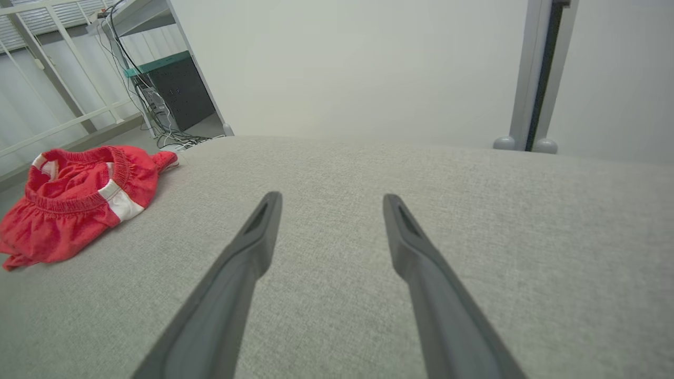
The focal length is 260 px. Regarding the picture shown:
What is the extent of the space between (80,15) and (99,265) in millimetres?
2718

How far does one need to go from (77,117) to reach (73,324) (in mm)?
2647

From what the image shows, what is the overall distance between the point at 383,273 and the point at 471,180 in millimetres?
138

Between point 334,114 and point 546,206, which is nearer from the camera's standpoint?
point 546,206

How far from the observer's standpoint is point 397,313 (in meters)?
0.153

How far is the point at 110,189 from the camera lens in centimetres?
29.9

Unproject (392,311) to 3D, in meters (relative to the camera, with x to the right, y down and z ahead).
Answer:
(0.034, 0.075, 0.155)

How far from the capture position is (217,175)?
37.5 centimetres

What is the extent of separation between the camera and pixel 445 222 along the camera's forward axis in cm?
20.6

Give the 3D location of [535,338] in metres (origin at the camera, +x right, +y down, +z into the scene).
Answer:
(0.102, 0.077, 0.127)

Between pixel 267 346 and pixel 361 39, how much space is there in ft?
2.016

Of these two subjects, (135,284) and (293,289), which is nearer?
(293,289)

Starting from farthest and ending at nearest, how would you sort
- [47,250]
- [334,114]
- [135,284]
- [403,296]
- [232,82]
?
[232,82] → [334,114] → [47,250] → [135,284] → [403,296]

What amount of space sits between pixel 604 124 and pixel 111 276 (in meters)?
0.741

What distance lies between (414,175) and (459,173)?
4.5 centimetres

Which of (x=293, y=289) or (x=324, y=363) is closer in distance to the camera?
(x=324, y=363)

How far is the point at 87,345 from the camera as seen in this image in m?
0.187

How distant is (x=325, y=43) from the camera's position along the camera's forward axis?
0.632m

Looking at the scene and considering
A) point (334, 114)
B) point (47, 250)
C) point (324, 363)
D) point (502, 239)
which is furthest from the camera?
point (334, 114)

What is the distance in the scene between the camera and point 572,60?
41.1cm

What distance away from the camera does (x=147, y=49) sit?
2.091 meters

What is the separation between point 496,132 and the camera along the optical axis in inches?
21.15

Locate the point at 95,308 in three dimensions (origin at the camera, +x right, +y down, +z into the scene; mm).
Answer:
(-210, 105, 215)
